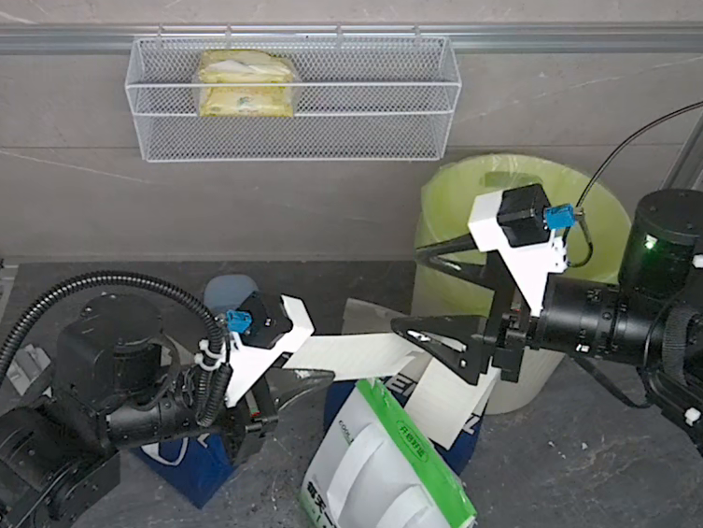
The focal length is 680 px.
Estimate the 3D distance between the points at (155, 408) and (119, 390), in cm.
4.3
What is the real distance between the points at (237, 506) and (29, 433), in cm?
52.2
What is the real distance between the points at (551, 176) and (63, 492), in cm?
80.0
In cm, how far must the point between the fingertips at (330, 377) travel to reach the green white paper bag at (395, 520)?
19.6
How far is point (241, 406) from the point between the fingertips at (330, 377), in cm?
10.6
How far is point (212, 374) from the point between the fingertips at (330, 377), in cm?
11.4
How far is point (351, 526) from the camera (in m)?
0.803
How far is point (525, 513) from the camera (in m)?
0.932
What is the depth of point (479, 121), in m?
1.055
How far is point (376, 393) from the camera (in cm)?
73.9
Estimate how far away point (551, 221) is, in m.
0.443
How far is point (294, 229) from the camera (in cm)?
119.1
